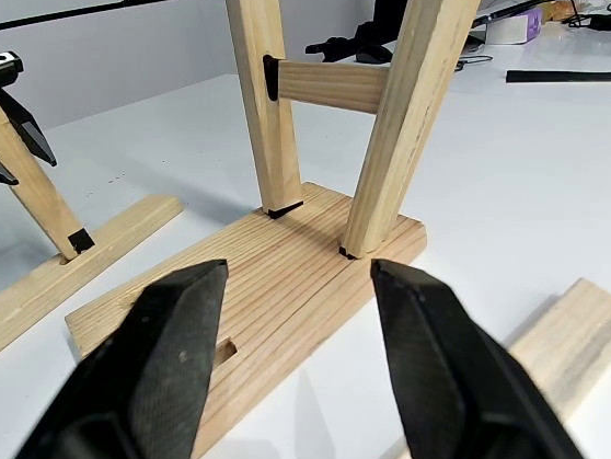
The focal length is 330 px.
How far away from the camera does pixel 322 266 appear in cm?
23.2

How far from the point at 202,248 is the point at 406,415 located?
0.226m

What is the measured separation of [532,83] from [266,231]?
549 millimetres

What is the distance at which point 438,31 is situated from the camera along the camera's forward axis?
149 millimetres

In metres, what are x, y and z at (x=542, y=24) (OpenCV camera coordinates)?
(0.678, -0.584, 0.965)

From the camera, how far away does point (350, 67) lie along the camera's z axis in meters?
0.203

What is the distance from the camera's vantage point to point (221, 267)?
0.332ft

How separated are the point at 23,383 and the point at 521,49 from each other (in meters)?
0.990

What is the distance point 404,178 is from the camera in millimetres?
202

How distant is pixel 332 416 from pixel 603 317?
155 millimetres

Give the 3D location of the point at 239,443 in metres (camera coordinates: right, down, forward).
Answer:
(-0.034, 0.108, 0.164)

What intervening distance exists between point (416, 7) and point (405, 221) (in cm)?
14.6

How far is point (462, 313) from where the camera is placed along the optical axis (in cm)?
6.6

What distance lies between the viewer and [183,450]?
2.72 inches

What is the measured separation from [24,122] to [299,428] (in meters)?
0.304

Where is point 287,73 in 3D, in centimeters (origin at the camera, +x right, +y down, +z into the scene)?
(-1.2, -10.8, 24.0)

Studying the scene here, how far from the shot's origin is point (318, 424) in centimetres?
16.7

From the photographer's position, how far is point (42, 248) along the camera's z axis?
34.2 centimetres

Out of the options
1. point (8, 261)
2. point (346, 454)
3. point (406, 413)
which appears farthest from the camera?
point (8, 261)

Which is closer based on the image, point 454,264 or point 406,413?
point 406,413

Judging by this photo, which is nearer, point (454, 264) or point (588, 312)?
point (588, 312)

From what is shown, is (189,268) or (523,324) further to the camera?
(523,324)

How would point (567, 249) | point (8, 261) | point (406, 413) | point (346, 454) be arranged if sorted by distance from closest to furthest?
point (406, 413) < point (346, 454) < point (567, 249) < point (8, 261)
